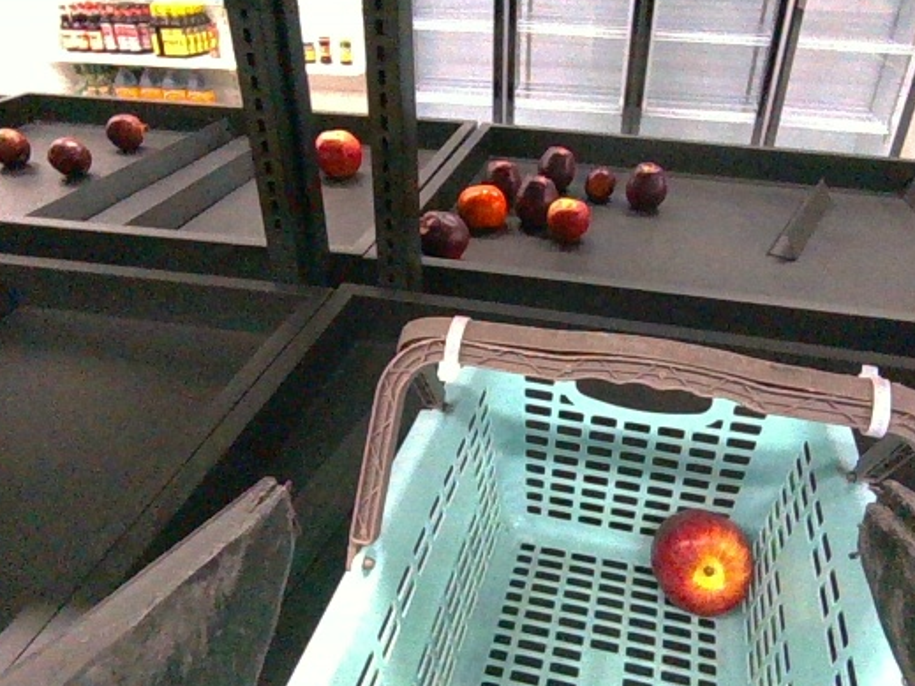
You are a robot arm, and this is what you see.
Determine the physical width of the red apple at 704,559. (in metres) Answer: Somewhere near 0.076 m.
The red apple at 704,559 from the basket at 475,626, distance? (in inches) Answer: 7.2 in
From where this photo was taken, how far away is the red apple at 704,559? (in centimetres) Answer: Estimated at 53.3 cm.
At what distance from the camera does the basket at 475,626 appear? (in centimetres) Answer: Looks like 54.1 cm.
